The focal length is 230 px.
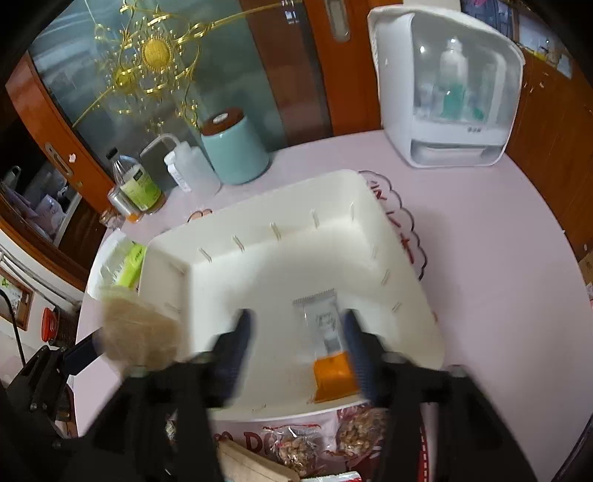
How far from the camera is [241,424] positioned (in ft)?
0.698

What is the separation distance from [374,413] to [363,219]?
0.762ft

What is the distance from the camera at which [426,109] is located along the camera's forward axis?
24.9cm

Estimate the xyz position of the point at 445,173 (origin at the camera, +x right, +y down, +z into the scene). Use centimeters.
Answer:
(27.3, -15.0, 33.2)

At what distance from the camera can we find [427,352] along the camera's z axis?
162 mm

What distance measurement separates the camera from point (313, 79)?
0.363m

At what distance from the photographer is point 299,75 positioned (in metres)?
0.355

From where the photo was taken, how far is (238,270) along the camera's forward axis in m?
0.323

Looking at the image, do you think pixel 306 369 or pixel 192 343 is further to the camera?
pixel 192 343

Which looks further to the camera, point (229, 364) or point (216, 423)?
point (216, 423)

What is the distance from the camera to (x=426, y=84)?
21.5 cm

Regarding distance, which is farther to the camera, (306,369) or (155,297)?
(155,297)

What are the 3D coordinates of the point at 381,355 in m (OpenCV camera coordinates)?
(0.033, 0.039, 0.077)

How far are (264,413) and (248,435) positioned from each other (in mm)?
79

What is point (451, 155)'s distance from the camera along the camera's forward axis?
12.04 inches

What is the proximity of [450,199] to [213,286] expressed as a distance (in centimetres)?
40.4

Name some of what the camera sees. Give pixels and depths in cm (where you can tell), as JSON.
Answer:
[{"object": "white squeeze bottle", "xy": [193, 171], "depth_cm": 37.8}, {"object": "white dispenser cabinet", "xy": [445, 85]}, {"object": "green-labelled bottle", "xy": [137, 182], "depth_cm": 38.8}, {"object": "grey-and-orange snack packet", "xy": [328, 345], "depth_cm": 23.0}, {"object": "teal canister", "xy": [234, 148], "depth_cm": 35.7}, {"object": "pink counter", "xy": [482, 230], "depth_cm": 26.3}]

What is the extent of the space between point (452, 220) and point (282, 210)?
0.257 meters
